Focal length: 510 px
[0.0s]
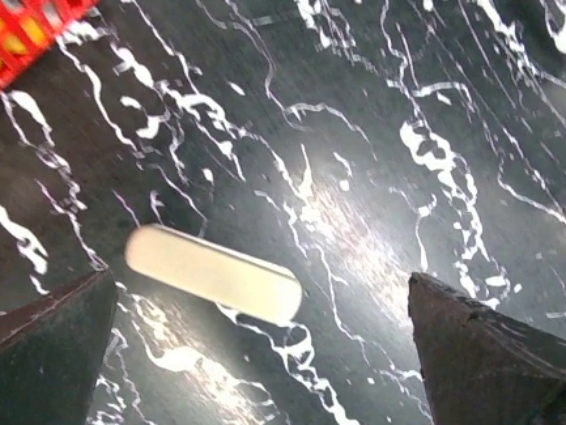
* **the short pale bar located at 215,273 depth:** 28.5 centimeters
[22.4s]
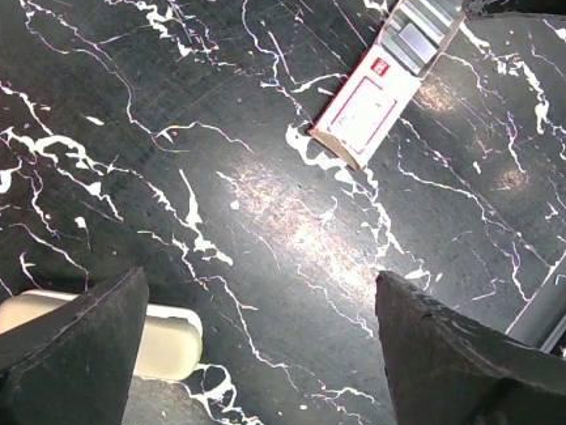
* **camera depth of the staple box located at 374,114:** 31.5 centimeters
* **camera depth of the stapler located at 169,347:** 24.7 centimeters
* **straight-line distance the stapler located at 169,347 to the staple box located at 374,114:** 18.1 centimeters
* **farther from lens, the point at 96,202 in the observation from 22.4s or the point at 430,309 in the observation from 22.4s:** the point at 96,202 in the observation from 22.4s
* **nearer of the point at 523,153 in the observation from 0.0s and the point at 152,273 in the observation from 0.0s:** the point at 152,273 in the observation from 0.0s
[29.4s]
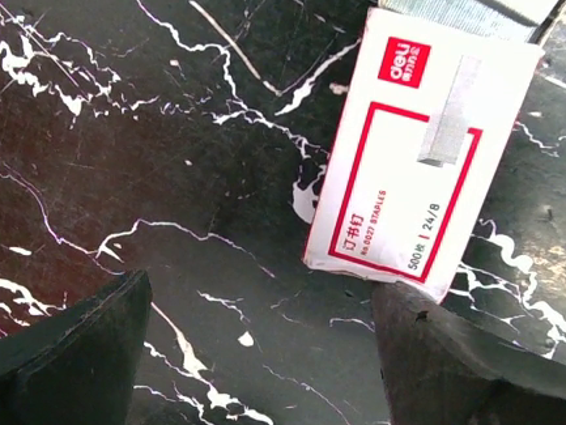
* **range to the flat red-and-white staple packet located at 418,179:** 12.6 centimeters
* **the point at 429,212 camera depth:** 12.8 centimeters
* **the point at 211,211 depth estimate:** 16.2 centimeters
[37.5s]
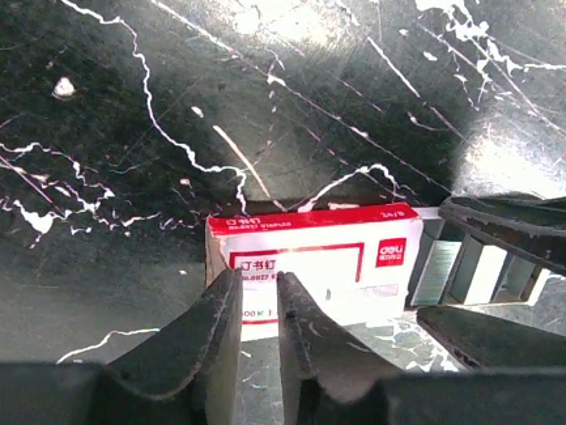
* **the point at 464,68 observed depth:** 15.9 centimeters
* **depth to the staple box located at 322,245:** 15.5 centimeters
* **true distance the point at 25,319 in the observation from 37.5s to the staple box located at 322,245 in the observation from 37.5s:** 9.0 centimeters
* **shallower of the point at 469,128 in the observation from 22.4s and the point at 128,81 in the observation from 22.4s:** the point at 128,81 in the observation from 22.4s
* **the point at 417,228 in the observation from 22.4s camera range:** 33.5 centimeters
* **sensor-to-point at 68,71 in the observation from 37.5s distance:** 12.1 centimeters
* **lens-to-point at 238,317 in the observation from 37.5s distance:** 12.6 centimeters
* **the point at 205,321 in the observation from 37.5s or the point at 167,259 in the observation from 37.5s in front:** the point at 205,321 in the observation from 37.5s
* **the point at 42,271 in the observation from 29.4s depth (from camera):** 19.4 centimeters
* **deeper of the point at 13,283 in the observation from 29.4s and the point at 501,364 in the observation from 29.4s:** the point at 13,283 in the observation from 29.4s
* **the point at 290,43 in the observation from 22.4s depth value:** 31.7 centimeters
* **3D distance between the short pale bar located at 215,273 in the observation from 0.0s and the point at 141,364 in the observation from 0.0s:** 9.4 centimeters
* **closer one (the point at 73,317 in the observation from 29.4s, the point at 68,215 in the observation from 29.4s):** the point at 73,317 in the observation from 29.4s
